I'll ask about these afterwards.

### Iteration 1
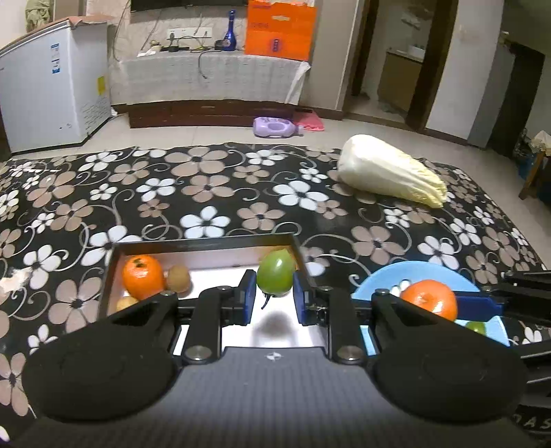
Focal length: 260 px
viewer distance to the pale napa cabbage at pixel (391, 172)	0.36 m
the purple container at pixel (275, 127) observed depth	1.57 m
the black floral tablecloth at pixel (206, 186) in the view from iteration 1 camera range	0.36 m

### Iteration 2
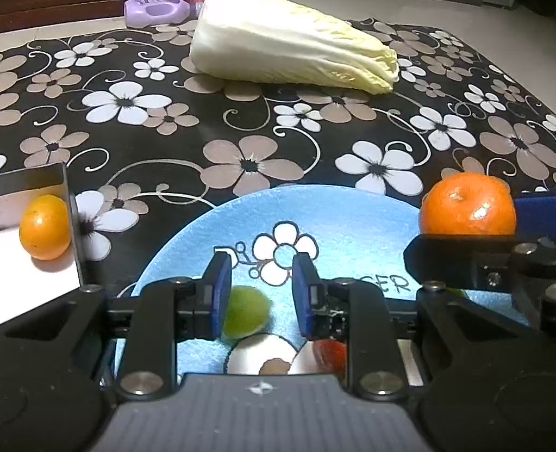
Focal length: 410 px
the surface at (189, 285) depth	0.12 m

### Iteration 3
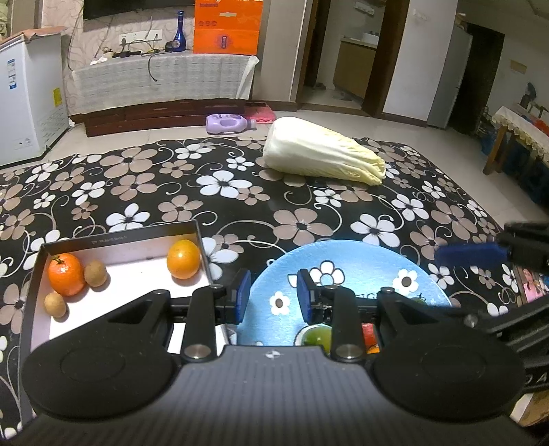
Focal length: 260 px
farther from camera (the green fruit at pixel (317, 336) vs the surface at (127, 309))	the green fruit at pixel (317, 336)
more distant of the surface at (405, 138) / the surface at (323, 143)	the surface at (405, 138)
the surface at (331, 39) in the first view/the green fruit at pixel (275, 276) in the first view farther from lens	the surface at (331, 39) in the first view
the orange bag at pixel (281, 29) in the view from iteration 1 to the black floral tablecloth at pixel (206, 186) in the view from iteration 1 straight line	1.43 m
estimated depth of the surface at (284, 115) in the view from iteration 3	2.02 m
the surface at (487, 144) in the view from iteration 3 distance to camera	2.52 m
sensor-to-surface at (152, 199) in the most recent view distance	0.32 m
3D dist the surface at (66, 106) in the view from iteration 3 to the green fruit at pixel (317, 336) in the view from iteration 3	2.32 m
